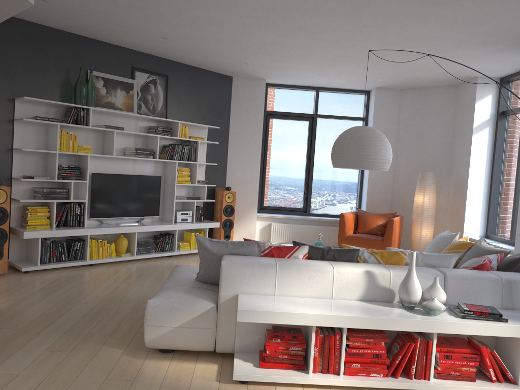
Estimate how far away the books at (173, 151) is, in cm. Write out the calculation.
Opposite edges: (174, 143), (172, 160)
Real span ≈ 25.3 cm
Span in the image = √((174 - 172)² + (160 - 143)²) = 17 px
Focal length ≈ 450 px
Distance = focal length × real span / span in the image = 450 × 25.3 / 17 = 669.7 cm
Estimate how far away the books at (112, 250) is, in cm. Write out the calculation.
Opposite edges: (111, 243), (113, 257)
Real span ≈ 20.3 cm
Span in the image = √((113 - 111)² + (257 - 243)²) = 14 px
Distance = focal length × real span / span in the image = 450 × 20.3 / 14 = 652.5 cm
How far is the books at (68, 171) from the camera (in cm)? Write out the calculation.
Opposite edges: (57, 170), (80, 170)
Real span ≈ 29.7 cm
Span in the image = 80 - 57 = 23 px
Distance = focal length × real span / span in the image = 450 × 29.7 / 23 = 581.1 cm
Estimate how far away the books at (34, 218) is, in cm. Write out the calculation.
Opposite edges: (21, 218), (48, 218)
Real span ≈ 33.2 cm
Span in the image = 48 - 21 = 27 px
Distance = focal length × real span / span in the image = 450 × 33.2 / 27 = 553.3 cm
